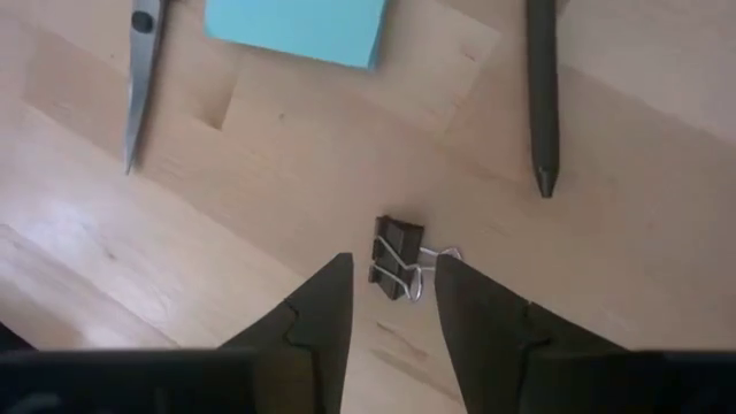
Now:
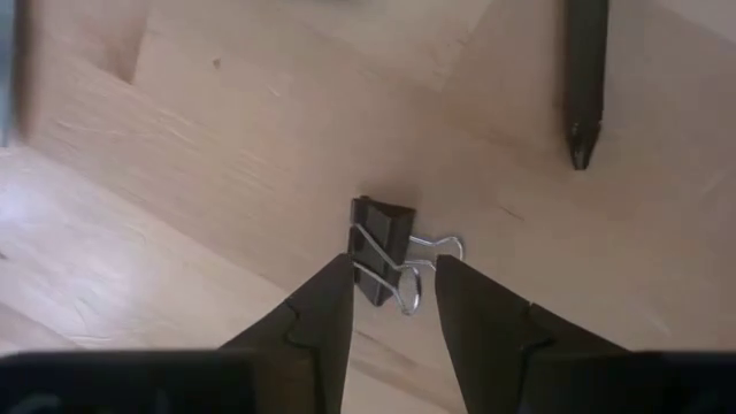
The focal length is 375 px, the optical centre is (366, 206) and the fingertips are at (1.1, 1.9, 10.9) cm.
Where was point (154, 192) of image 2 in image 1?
[230, 210]
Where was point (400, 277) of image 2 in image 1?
[412, 278]
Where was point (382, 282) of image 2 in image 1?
[398, 281]
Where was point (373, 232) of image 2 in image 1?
[391, 243]
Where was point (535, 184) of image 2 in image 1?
[514, 208]
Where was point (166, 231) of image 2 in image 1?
[236, 241]
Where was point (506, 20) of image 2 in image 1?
[488, 90]
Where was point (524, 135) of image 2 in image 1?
[504, 170]
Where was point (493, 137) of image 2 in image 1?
[481, 172]
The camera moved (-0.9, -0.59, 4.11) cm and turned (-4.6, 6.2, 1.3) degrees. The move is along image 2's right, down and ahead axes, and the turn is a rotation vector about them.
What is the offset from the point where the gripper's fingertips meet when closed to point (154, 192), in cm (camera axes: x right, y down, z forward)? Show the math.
Same point in image 1: (230, 210)
Lens distortion: small
Corrected for the turn = (230, 210) rotated by (4.6, -6.2, -1.3) degrees = (181, 183)
Disparity in x = 181 - 154 = 27 px
Pixels from centre = 181 - 366 = -185 px
Depth = (focal length × move right - pixels from centre × move ahead) / disparity = (375 × (-0.9) - (-185) × 4.11) / 27 = (-337.5 - (-760.35)) / 27 = 422.85 / 27 = 15.7 cm
Right of the camera = (x - centre x) × depth / focal length = (154 - 366) × 15.7 / 375 = -8.9 cm
Down from the camera = (y - centre y) × depth / focal length = (192 - 206) × 15.7 / 375 = -0.6 cm
From the fingertips = (right, down, depth) - fingertips = (-8.9, -0.6, 15.7) - (1.1, 1.9, 10.9) = (-10.0, -2.5, 4.8) cm
Would closing now pinch that exact spot? no
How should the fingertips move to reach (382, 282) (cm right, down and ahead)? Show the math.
Same point in image 1: (398, 281)
Lens distortion: small
Corrected for the turn = (398, 281) rotated by (4.6, -6.2, -1.3) degrees = (359, 250)
Disparity in y = 250 - 282 = -32 px
Pixels from centre = 250 - 206 = 44 px
Depth = (focal length × move down - pixels from centre × move ahead) / disparity = (375 × (-0.59) - 44 × 4.11) / (-32) = (-221.25 - 180.84) / (-32) = -402.09 / (-32) = 12.6 cm
Right of the camera = (x - centre x) × depth / focal length = (382 - 366) × 12.6 / 375 = 0.5 cm
Down from the camera = (y - centre y) × depth / focal length = (282 - 206) × 12.6 / 375 = 2.6 cm
From the fingertips = (right, down, depth) - fingertips = (0.5, 2.6, 12.6) - (1.1, 1.9, 10.9) = (-0.6, 0.7, 1.7) cm
Would closing now pinch that exact spot? maybe
